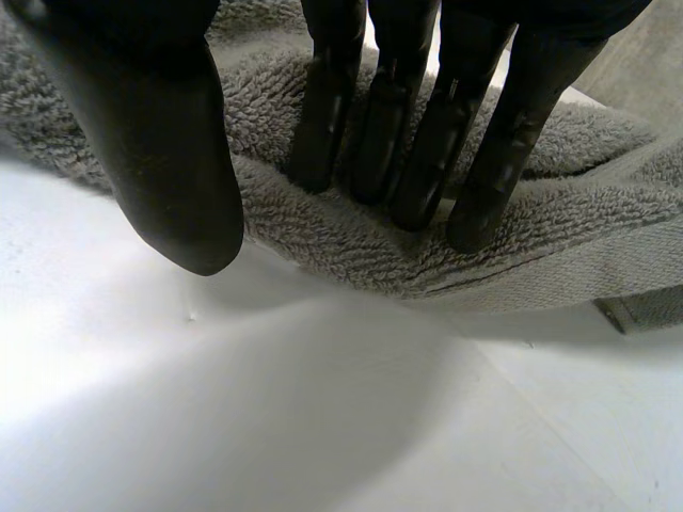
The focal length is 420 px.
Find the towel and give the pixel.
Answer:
[342,257]

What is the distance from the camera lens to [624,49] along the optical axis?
0.529m

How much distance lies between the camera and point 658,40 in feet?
1.650

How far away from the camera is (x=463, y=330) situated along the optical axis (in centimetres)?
14.1
